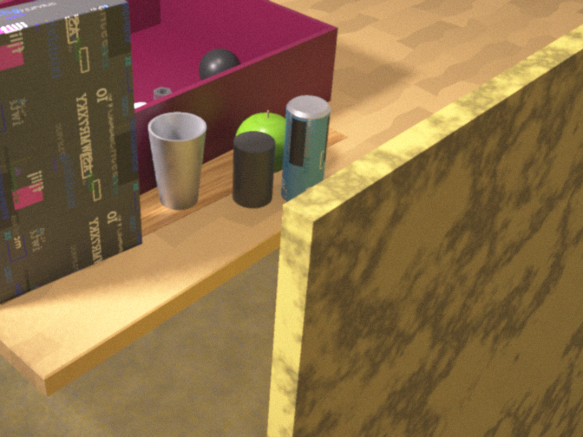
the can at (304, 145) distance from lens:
0.985 m.
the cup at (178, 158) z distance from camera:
0.965 m.
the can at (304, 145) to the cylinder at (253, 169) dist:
0.069 m.
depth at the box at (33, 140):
0.789 m.
